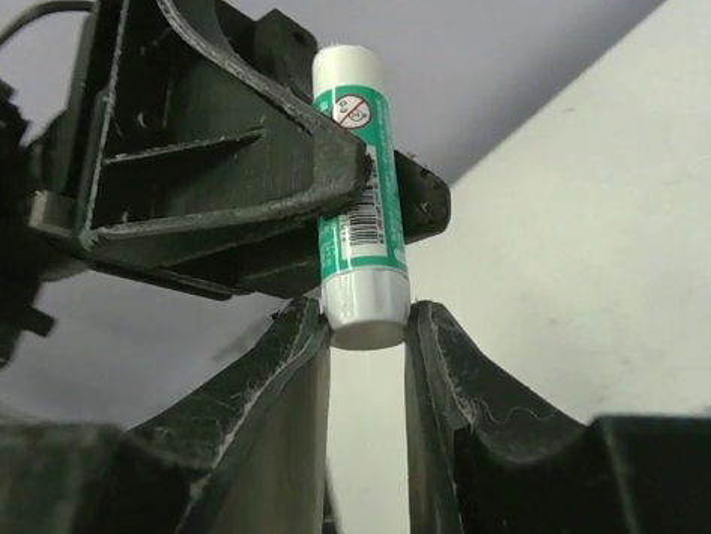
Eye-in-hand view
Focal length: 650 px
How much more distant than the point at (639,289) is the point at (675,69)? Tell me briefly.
Roughly 0.087m.

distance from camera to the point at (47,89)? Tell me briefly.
Around 0.585m.

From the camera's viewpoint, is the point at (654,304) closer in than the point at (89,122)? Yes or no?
No

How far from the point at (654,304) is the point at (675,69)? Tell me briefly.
About 0.237m, straight-line.

